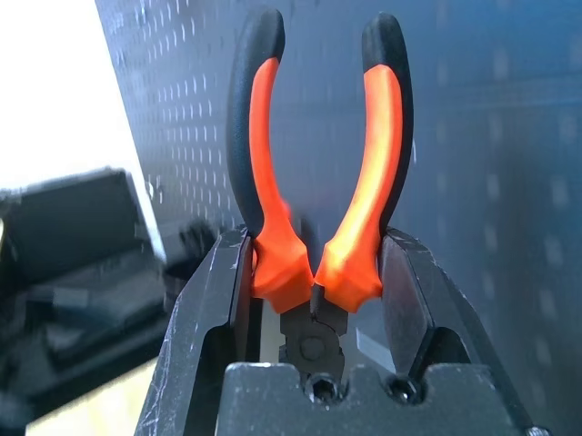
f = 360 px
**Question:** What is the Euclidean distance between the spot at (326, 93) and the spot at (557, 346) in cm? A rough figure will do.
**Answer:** 18 centimetres

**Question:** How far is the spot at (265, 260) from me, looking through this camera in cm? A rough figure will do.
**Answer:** 9 centimetres

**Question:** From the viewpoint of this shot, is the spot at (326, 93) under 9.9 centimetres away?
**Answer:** nope

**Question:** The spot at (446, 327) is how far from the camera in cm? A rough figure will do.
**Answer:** 7 centimetres

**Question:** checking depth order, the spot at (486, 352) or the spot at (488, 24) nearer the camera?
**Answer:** the spot at (486, 352)

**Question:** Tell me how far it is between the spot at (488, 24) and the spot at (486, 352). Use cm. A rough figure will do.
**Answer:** 14 centimetres

